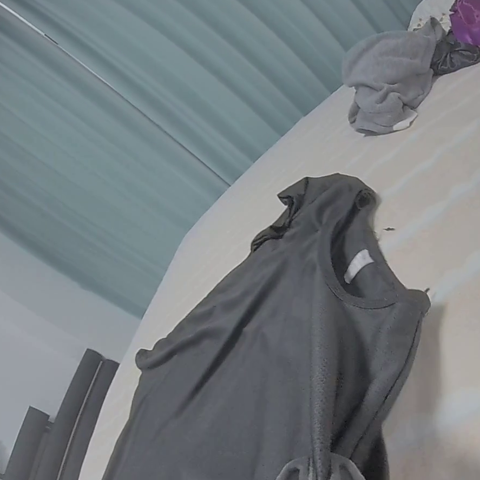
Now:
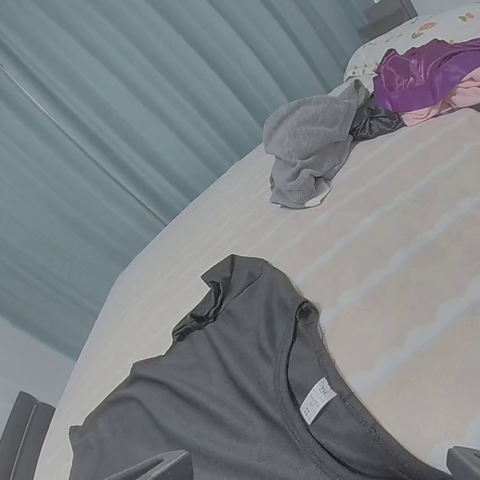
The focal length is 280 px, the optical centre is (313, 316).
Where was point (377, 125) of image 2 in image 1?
[459, 59]
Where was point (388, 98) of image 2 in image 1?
[468, 31]
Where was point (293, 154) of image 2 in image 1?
[378, 80]
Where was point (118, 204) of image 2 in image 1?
[183, 168]
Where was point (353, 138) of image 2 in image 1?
[433, 72]
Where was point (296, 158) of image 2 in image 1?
[382, 82]
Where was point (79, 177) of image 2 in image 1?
[144, 144]
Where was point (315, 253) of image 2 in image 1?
[413, 163]
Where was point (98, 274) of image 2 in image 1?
[165, 237]
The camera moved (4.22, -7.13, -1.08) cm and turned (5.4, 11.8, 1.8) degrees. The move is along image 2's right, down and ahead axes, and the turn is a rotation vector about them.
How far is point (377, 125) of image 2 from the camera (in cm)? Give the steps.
Match in image 1: (459, 59)
Lens distortion: too large to triangulate
Estimated depth ≈ 41.6 cm
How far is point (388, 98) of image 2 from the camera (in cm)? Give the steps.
Match in image 1: (468, 31)
Lens distortion: too large to triangulate
Estimated depth ≈ 37.9 cm
